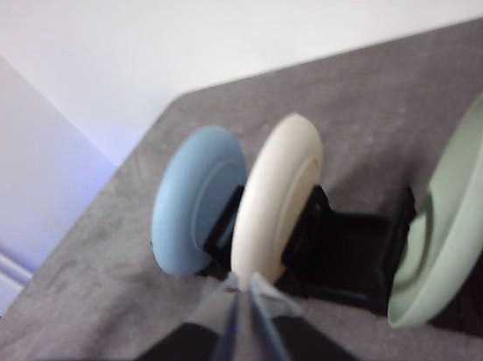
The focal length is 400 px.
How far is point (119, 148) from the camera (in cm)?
143.7
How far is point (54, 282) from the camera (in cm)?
78.4
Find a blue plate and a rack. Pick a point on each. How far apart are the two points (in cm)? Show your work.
Blue plate: pixel (188, 206), depth ≈ 44.7 cm
Rack: pixel (353, 255), depth ≈ 45.9 cm
Difference in the image plane ≈ 19.7 cm
Depth difference = 45.9 − 44.7 = 1.2 cm
Total distance = √(difference in the image plane² + depth difference²) = √(19.7² + 1.2²) = 19.7 cm
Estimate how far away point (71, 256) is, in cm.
81.6
